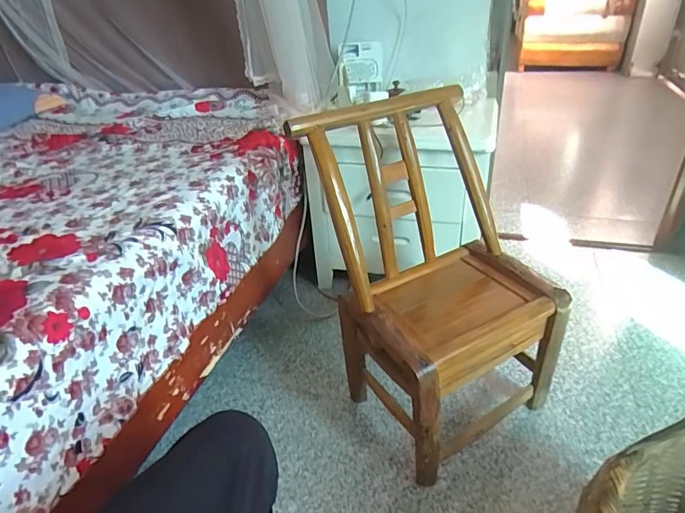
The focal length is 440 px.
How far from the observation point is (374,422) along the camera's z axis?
980mm

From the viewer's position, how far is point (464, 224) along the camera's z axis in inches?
45.77

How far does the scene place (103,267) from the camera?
671 millimetres

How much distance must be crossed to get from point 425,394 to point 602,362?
64.1 cm

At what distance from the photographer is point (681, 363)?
107.8 centimetres

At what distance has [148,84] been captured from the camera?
1.450 metres

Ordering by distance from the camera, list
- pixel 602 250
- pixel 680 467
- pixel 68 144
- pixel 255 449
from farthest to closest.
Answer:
pixel 602 250 → pixel 68 144 → pixel 680 467 → pixel 255 449

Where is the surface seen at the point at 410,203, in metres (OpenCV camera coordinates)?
(0.140, -0.108, 0.905)

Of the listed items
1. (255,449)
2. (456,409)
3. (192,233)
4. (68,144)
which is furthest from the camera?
(68,144)

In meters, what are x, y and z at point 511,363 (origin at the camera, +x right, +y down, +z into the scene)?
(0.419, 0.265, 1.092)

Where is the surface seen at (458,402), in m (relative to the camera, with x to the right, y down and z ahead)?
(0.267, 0.335, 1.014)

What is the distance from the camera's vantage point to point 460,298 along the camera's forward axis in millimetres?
864

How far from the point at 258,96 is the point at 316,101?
0.689ft

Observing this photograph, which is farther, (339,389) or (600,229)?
(600,229)

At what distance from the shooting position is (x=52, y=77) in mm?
1521

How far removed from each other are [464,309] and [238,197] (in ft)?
1.735

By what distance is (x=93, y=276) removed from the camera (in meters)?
0.645

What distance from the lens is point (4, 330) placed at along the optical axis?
54.7 centimetres

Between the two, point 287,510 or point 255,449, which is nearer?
point 255,449

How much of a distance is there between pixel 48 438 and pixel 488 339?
2.182 feet

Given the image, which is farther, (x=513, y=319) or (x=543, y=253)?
(x=543, y=253)

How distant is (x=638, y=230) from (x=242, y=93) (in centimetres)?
151.2

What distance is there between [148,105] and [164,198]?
0.715 meters
